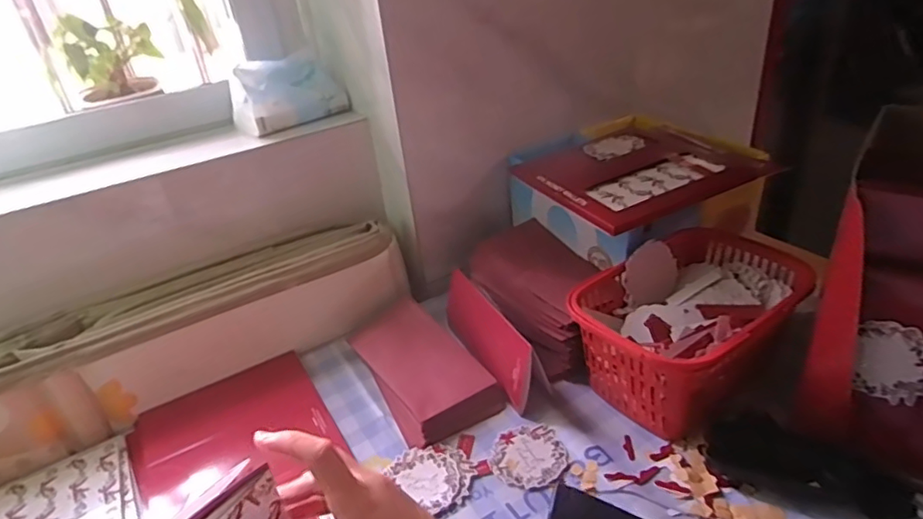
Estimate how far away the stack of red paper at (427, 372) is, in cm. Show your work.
Endpoints: (395, 303), (467, 428)
Real size ≈ 15.9 cm
Size in pixels = √((467 - 395)² + (428 - 303)²) = 144 px
Focal length ≈ 580 px
Depth = focal length · real size / size in pixels = 580 · 15.9 / 144 = 64.0 cm
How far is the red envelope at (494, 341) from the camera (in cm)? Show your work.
Endpoints: (455, 270), (522, 413)
Real size ≈ 17.1 cm
Size in pixels = √((522 - 455)² + (413 - 270)²) = 158 px
Depth = focal length · real size / size in pixels = 580 · 17.1 / 158 = 62.8 cm
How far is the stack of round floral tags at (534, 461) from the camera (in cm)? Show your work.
Endpoints: (488, 459), (569, 459)
Real size ≈ 7.6 cm
Size in pixels = 569 - 488 = 81 px
Depth = focal length · real size / size in pixels = 580 · 7.6 / 81 = 54.4 cm
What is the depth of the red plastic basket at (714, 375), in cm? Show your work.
Endpoints: (757, 241), (621, 413)
Real size ≈ 22.0 cm
Size in pixels = √((757 - 621)² + (413 - 241)²) = 219 px
Depth = focal length · real size / size in pixels = 580 · 22.0 / 219 = 58.3 cm
